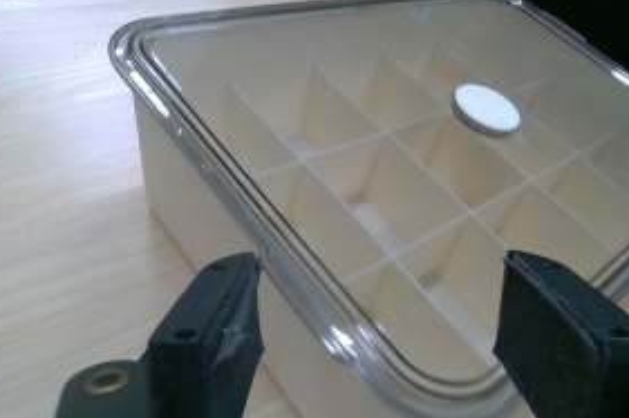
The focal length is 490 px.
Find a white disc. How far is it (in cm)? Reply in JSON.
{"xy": [486, 110], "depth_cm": 23.6}
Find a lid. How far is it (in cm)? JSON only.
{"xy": [419, 392], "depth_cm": 13.0}
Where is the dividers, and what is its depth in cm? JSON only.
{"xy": [386, 213], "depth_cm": 28.0}
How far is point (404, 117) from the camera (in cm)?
31.4
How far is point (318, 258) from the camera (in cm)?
14.8
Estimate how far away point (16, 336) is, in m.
0.193
